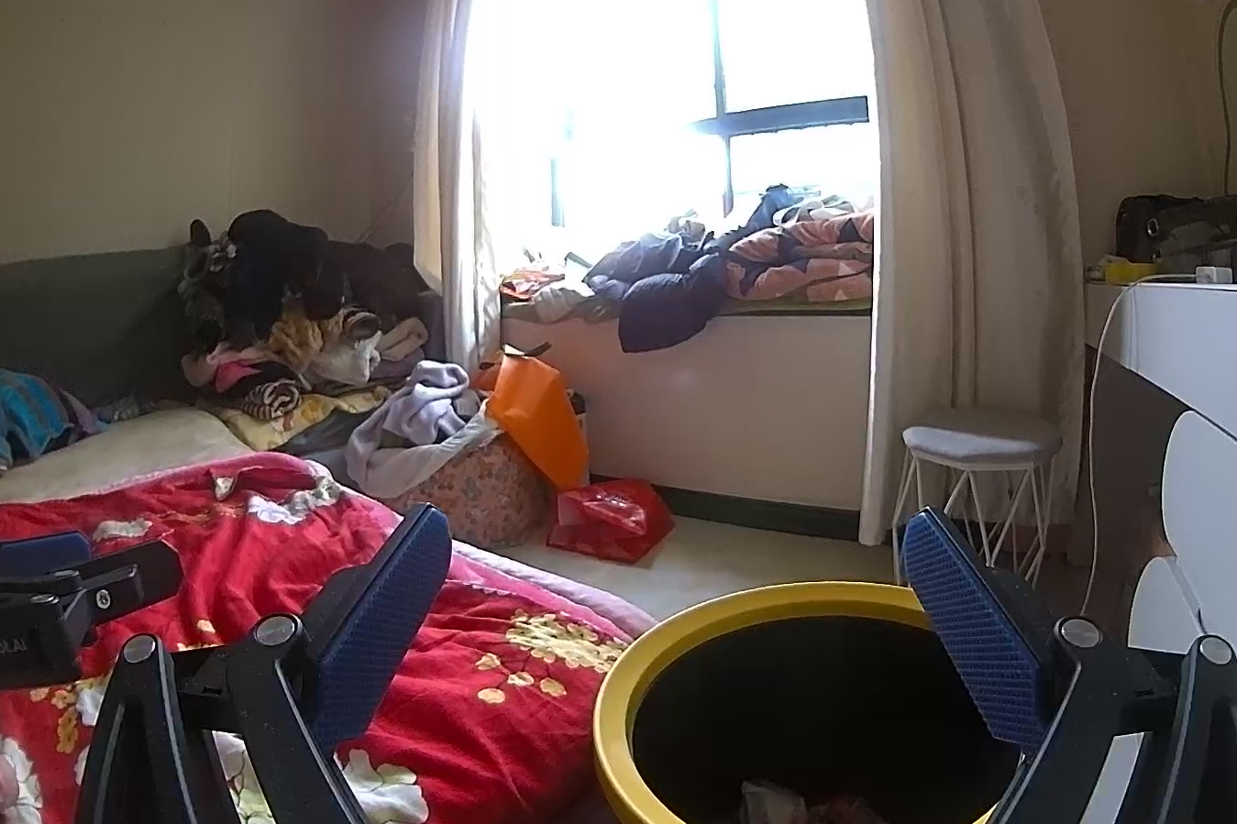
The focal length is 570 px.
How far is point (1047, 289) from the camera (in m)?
1.094
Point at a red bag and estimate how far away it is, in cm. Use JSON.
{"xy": [618, 521], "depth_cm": 154.6}
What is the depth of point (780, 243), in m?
1.529
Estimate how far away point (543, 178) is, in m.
2.465
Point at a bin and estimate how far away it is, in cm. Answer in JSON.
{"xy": [827, 691], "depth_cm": 37.3}
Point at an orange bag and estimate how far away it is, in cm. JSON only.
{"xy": [532, 410], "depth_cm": 163.9}
